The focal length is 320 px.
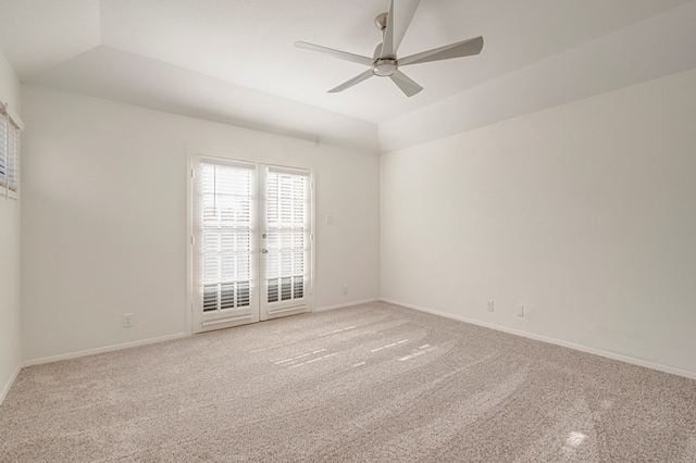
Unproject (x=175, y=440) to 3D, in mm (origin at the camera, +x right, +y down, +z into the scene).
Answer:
(-982, 1192, 1843)

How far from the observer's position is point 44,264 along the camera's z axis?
2.93 metres

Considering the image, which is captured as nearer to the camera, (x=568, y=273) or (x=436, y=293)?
(x=568, y=273)

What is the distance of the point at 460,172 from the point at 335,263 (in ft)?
7.39

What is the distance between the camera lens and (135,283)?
338 centimetres

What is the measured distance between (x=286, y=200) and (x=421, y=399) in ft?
10.2

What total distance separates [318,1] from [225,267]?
9.81 ft

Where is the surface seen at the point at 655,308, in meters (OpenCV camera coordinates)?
(2.69, 0.67, 2.84)

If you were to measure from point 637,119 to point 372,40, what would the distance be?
2490 millimetres

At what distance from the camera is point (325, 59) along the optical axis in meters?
3.02

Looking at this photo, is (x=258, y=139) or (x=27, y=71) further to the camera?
(x=258, y=139)

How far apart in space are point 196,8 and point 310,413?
115 inches

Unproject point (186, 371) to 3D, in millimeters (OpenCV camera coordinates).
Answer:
(-1393, 1205, 2791)

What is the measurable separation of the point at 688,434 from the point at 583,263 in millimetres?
1659

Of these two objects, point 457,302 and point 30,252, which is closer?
point 30,252

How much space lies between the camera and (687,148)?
2.67 m

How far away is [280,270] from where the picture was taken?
4.50 meters

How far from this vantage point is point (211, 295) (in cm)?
390

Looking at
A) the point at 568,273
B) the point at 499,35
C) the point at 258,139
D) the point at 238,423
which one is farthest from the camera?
the point at 258,139

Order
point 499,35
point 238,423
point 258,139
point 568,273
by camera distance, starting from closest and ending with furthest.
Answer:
1. point 238,423
2. point 499,35
3. point 568,273
4. point 258,139

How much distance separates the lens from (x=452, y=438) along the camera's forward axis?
184 centimetres

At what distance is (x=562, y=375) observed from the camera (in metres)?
2.67

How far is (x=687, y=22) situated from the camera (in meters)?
2.33
